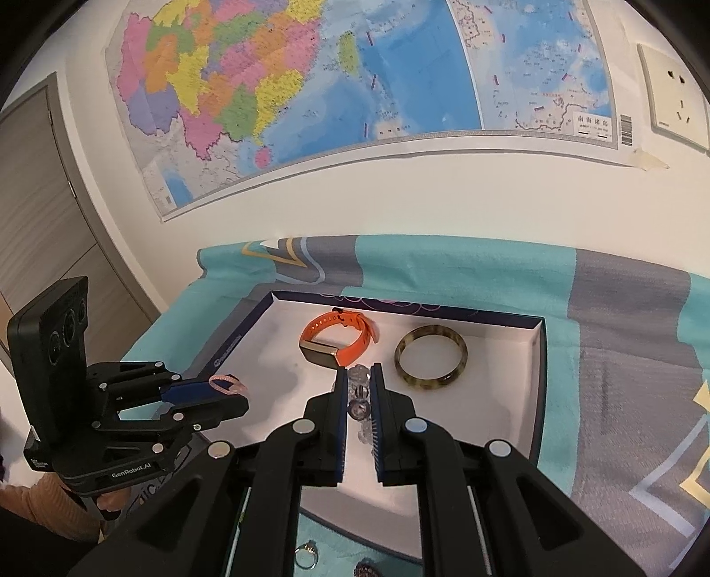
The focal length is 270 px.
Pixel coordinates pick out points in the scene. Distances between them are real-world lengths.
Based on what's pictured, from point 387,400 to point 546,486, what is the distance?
6.2 cm

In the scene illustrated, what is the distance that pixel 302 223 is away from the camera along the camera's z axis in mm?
373

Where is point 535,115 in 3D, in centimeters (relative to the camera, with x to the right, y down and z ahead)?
(15.3, -16.3, 15.1)

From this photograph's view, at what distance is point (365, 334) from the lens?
0.245m

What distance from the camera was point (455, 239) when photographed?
0.891ft

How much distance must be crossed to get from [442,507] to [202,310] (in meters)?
0.469

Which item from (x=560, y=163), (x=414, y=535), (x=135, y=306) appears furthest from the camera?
(x=135, y=306)

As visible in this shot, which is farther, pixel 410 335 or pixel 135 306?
pixel 135 306

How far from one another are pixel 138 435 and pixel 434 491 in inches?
6.06

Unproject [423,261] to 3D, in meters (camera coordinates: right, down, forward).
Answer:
(0.074, -0.050, 0.293)

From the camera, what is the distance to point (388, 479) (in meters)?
0.065

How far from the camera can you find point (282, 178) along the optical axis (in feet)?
1.088

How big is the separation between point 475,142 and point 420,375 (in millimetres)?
214

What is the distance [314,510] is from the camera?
151 millimetres

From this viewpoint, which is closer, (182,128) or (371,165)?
(371,165)

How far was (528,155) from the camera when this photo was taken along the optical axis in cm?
18.0

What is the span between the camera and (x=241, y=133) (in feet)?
0.986

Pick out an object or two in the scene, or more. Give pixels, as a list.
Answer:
- silver ring (306, 555)
